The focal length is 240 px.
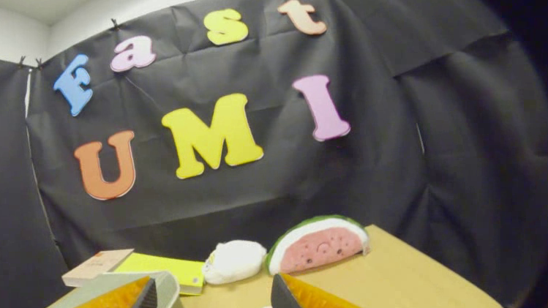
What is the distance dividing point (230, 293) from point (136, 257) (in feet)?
1.05

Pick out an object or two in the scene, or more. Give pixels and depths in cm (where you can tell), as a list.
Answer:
- wooden table [399, 278]: 41.7 cm
- yellow sheet [171, 271]
- tan card [97, 266]: 45.5 cm
- watermelon-slice toy [319, 245]: 57.2 cm

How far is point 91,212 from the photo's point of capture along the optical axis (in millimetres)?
768

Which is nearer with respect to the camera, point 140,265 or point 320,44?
point 140,265

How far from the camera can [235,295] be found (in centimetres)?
48.3

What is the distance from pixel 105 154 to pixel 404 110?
4.417 ft

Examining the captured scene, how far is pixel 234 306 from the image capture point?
423 mm

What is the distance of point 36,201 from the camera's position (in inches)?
25.48

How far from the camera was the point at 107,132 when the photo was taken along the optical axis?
0.84 meters

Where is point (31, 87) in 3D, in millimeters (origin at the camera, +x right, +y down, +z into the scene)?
(-1280, -519, 729)

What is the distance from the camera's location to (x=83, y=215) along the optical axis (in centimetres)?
74.8

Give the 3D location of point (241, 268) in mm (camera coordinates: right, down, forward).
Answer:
(-71, 347, 554)

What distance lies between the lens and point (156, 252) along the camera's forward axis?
2.635ft

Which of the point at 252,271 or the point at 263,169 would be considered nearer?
the point at 252,271

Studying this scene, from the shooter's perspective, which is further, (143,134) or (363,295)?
(143,134)

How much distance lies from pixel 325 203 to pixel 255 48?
792 millimetres

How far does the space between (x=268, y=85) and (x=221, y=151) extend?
1.182ft

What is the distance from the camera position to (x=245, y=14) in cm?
94.1
